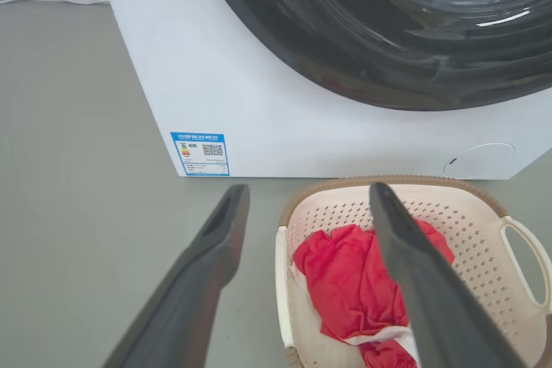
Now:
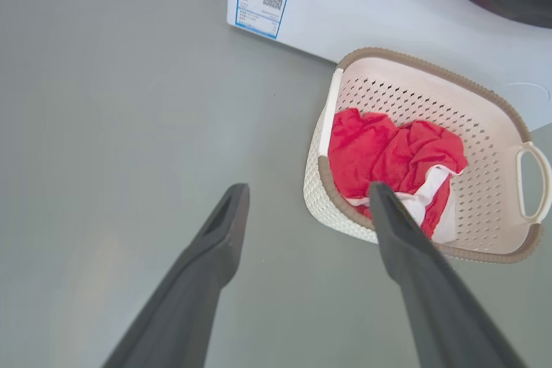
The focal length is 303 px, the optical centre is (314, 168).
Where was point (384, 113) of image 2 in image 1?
[351, 224]
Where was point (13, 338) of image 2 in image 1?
out of view
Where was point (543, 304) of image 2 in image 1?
out of view
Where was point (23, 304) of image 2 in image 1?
out of view
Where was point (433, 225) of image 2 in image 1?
hidden
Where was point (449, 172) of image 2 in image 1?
hidden
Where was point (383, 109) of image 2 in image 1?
[348, 221]
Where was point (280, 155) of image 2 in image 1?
[258, 302]
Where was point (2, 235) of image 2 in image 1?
out of view
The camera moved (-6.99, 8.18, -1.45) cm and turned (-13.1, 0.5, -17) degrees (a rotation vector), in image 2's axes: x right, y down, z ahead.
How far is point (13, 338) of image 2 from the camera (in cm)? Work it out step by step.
Same point in image 1: out of view, so can't triangulate
Depth ~ 33.0 cm
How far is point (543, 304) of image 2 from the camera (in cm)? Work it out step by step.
Same point in image 1: out of view, so can't triangulate
Depth ~ 55.8 cm
